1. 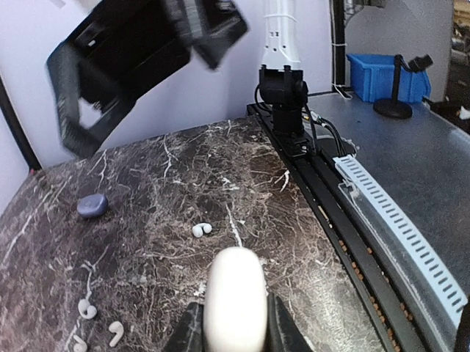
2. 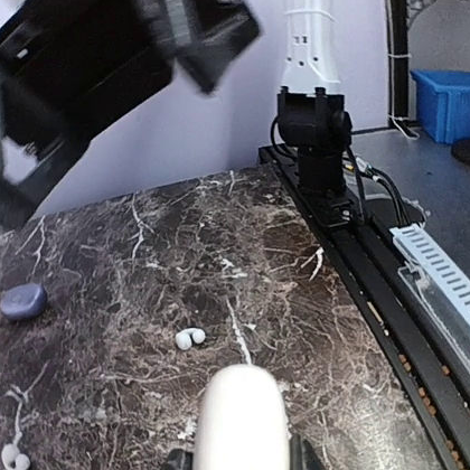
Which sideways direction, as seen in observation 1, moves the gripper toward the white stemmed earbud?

left

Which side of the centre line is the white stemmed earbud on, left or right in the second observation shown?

left

